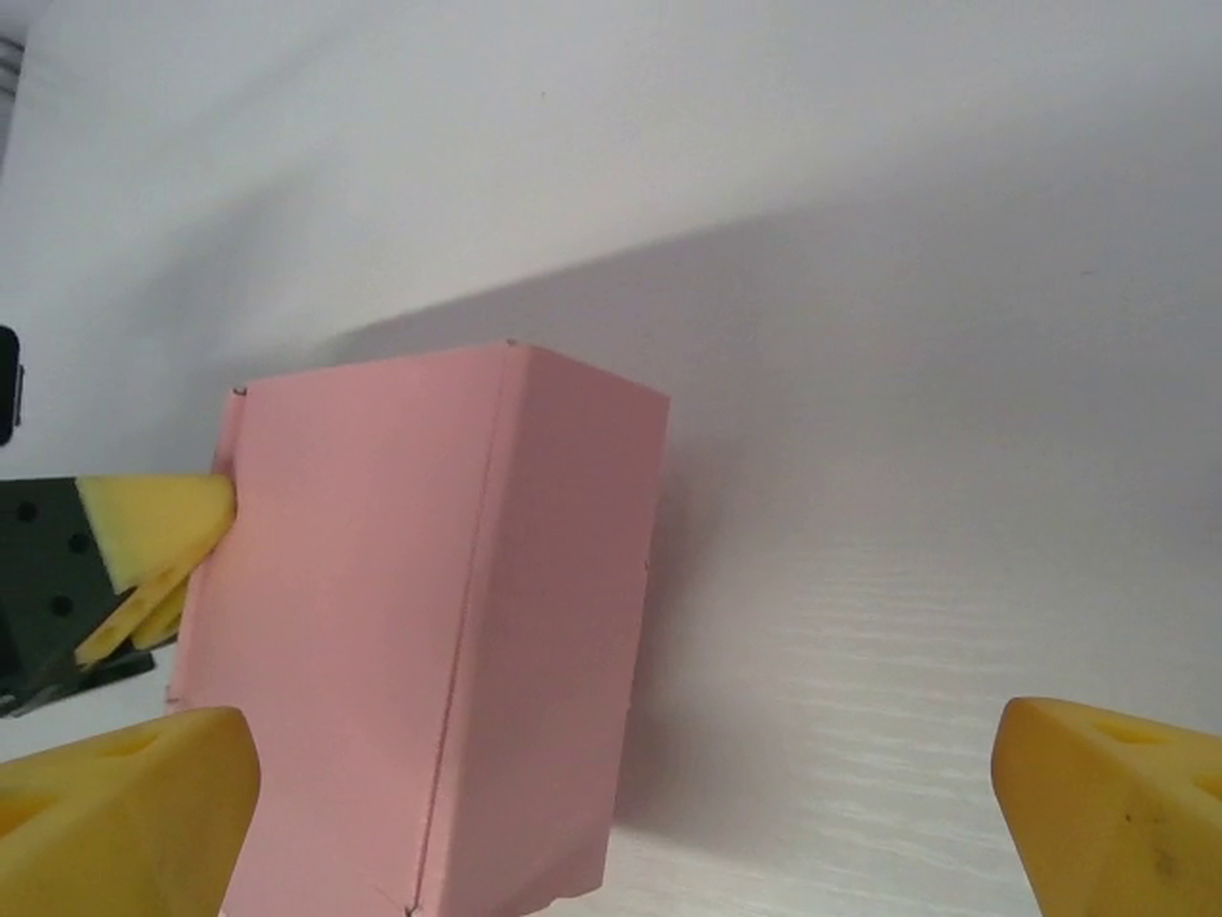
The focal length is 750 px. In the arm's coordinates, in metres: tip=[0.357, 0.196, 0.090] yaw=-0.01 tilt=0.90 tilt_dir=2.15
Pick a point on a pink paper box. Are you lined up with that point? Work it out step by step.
Pink paper box: at (413, 610)
Where the gripper would land if lowered straight down: (827, 704)
Offset right in the image ~ -0.053 m
Offset up in the image ~ 0.018 m
Image right, in the arm's axes = (cos(yaw), sin(yaw)) = (cos(-0.01), sin(-0.01)) = (1.000, -0.010)
Image up, in the arm's axes = (-sin(yaw), cos(yaw)) = (0.010, 1.000)
Move = offset right * image right + offset up * image up = -0.053 * (1.000, -0.010) + 0.018 * (0.010, 1.000) = (-0.053, 0.019) m
Target = tip + move = (0.357, 0.196) + (-0.053, 0.019) = (0.304, 0.215) m
Length of the move = sqrt((-0.053)**2 + 0.019**2) = 0.056 m
Lined up (within 0.02 m)? 0.056 >= 0.02, so no
